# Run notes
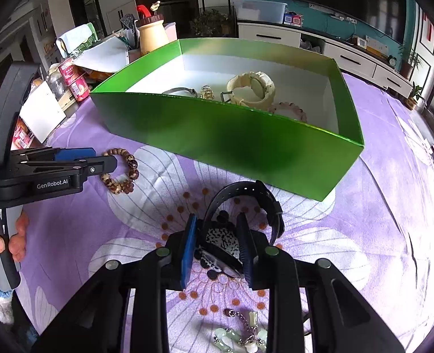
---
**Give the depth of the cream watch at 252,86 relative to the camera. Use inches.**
Looks like 8.6in.

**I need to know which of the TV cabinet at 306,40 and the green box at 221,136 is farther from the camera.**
My answer is the TV cabinet.

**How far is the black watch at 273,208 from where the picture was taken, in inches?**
Somewhere near 4.7in.

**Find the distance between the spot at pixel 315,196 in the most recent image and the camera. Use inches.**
About 5.2in.

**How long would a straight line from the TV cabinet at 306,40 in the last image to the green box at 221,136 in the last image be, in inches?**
It's about 72.9in.

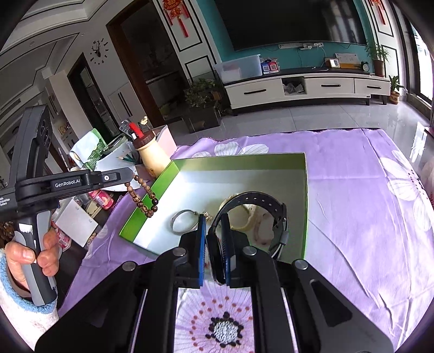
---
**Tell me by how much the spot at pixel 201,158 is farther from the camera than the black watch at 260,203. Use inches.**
Around 7.8in deeper.

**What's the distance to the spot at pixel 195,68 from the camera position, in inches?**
It's 69.0in away.

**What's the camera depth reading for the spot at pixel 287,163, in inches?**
10.4in or so.

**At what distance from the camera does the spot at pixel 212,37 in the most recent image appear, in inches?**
57.0in.

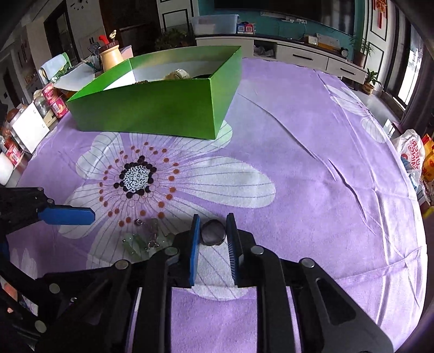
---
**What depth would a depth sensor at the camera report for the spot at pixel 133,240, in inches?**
The spot at pixel 133,240 sits about 4.9in away.

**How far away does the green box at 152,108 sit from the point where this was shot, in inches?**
Around 6.6in.

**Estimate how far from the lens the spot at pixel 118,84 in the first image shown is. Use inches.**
It's roughly 7.5in from the lens.

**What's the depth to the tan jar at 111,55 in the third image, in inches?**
Its depth is about 11.5in.

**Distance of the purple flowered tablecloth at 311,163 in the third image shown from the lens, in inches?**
Around 6.3in.

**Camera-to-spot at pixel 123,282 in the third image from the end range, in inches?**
About 2.4in.

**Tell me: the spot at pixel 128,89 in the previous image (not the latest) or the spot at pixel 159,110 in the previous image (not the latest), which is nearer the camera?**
The spot at pixel 128,89 in the previous image (not the latest), I think.

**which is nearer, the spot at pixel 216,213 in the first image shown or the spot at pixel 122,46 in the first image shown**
The spot at pixel 216,213 in the first image shown is closest.

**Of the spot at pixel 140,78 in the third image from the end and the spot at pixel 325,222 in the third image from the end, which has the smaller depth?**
The closer one is the spot at pixel 325,222 in the third image from the end.

